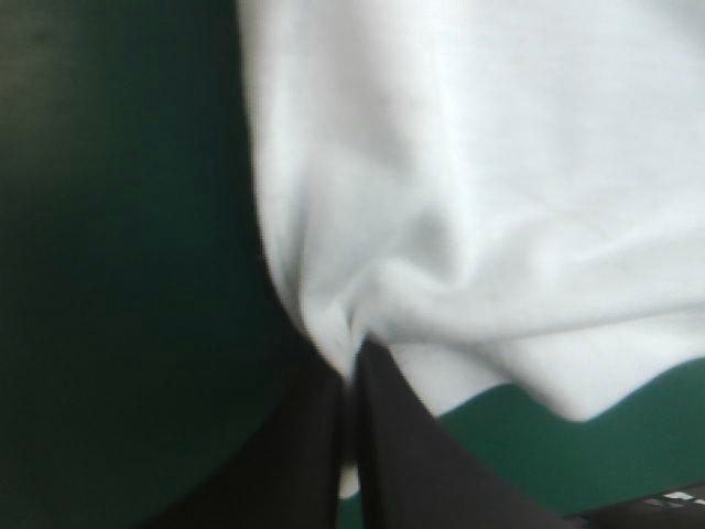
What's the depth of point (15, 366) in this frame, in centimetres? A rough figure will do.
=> ~10 centimetres
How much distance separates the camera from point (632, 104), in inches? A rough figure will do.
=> ~4 inches
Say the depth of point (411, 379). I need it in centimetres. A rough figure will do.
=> ~12 centimetres
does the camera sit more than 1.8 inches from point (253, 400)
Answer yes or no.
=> yes
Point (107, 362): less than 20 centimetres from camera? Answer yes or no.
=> yes
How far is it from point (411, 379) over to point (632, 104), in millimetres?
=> ~72 millimetres
